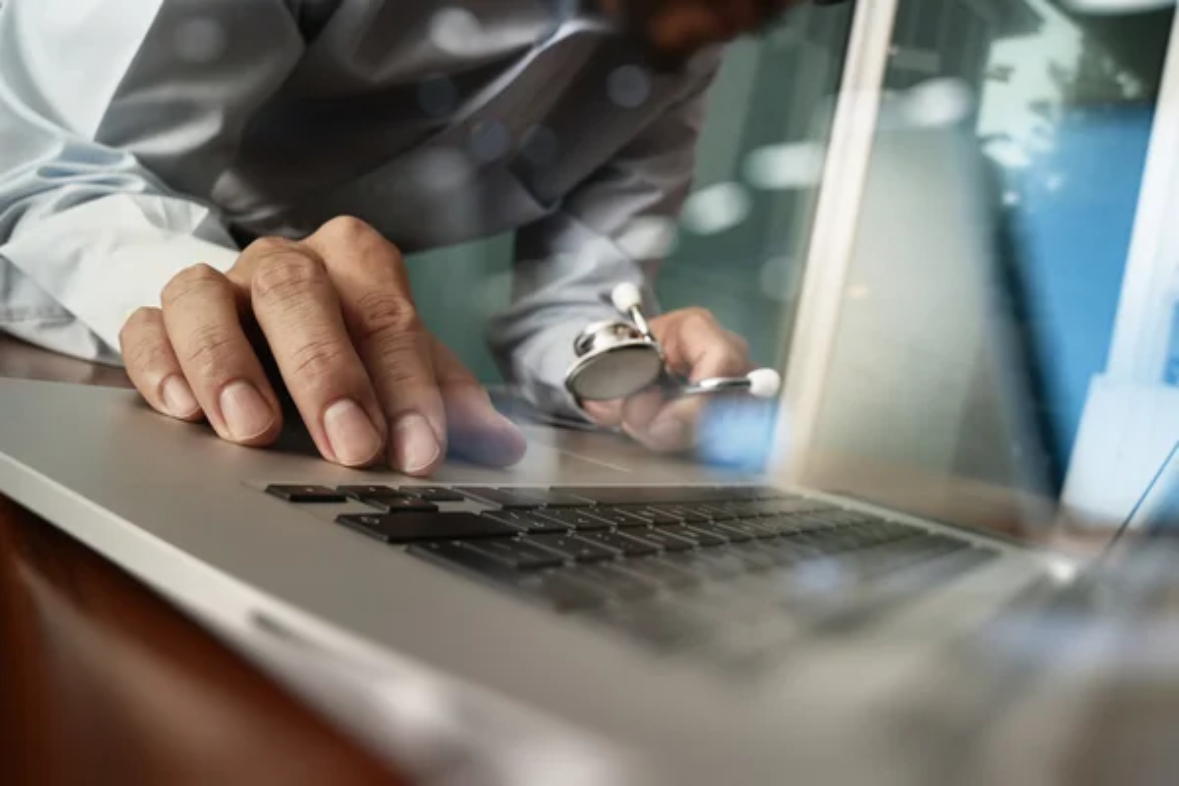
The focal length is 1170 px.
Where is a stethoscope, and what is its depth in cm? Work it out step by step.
Location: (643, 362)
Opposite edges: (574, 346), (779, 390)
Span in pixels = sqrt((779 - 574)^2 + (390 - 346)^2) = 210 px
Actual span ≈ 11.4 cm
Distance = focal length * actual span / span in pixels = 1170 * 11.4 / 210 = 63.5 cm
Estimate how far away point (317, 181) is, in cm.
65.9
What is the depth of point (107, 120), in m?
0.547
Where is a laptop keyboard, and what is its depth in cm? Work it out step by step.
Location: (669, 557)
Opposite edges: (268, 492), (993, 557)
Span in pixels = sqrt((993 - 268)^2 + (557 - 492)^2) = 728 px
Actual span ≈ 20.6 cm
Distance = focal length * actual span / span in pixels = 1170 * 20.6 / 728 = 33.1 cm
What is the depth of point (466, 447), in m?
0.470
